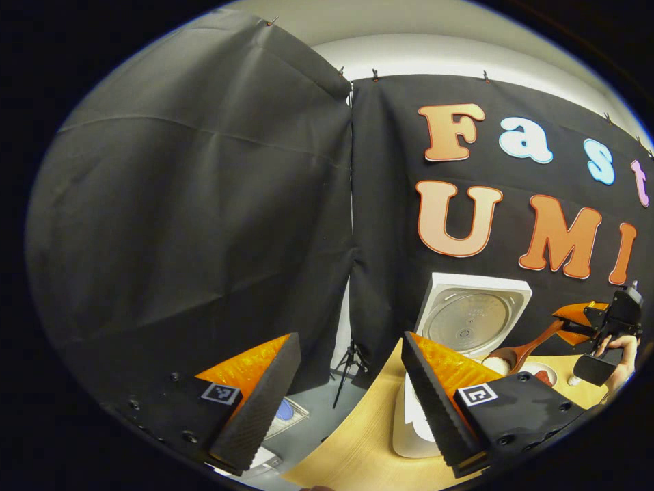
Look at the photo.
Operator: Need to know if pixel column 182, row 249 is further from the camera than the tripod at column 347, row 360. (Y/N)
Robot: N.
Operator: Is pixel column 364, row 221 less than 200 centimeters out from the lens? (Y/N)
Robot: Y.
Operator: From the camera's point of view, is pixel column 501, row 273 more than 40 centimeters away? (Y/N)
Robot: Y.
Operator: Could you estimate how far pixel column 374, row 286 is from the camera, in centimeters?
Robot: About 98.2 centimeters from the camera.
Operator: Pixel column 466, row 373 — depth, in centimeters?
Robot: Estimated at 7.6 centimeters.
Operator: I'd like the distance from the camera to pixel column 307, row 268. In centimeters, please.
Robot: It's 75.7 centimeters away.
